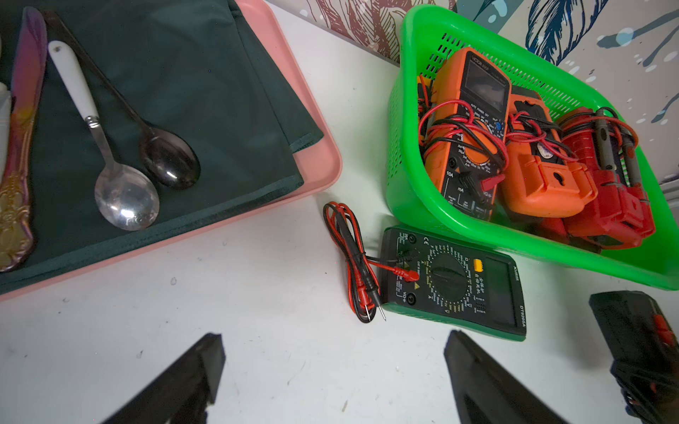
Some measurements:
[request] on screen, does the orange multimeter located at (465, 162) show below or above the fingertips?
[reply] above
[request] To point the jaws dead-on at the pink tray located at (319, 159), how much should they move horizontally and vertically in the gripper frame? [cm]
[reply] left by 1.7 / up by 1.2
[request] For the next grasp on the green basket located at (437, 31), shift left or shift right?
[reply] right
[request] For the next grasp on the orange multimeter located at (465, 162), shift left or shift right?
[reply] right
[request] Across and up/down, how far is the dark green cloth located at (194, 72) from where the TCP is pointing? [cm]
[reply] left by 14.3 / up by 9.3
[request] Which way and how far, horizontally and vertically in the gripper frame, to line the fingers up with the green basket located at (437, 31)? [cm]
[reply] right by 12.6 / up by 13.6
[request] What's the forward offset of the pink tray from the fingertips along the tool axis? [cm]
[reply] 19.7
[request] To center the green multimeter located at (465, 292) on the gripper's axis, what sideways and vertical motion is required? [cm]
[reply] right by 13.2 / down by 9.3
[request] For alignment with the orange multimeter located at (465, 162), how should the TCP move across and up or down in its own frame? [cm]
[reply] right by 12.6 / up by 2.0
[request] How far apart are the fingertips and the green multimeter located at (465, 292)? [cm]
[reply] 19.9
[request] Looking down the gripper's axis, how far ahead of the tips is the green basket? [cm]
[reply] 28.9
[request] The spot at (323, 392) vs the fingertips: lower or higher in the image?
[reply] lower
